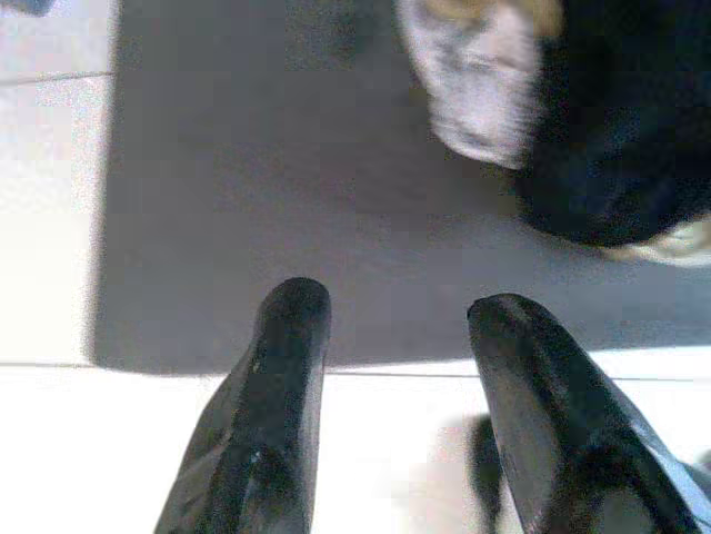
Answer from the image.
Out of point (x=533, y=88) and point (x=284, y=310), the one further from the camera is point (x=533, y=88).
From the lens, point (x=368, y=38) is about 370 millimeters away.
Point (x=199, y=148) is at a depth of 387 millimeters.
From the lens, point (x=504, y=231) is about 323 millimeters away.
